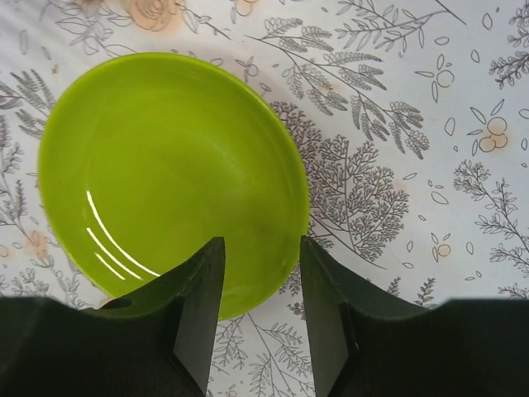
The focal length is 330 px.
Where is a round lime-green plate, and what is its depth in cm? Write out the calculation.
Pixel: (164, 157)
Edge pixels: (39, 154), (308, 208)
Size in the image = sqrt((308 - 39)^2 + (208 - 154)^2) = 274 px
Real size ≈ 14.7 cm
Distance from the camera = focal length * real size / size in the image = 330 * 14.7 / 274 = 17.7 cm
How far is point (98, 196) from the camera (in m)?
0.19
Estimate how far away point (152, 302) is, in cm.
7.6
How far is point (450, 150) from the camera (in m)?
0.17
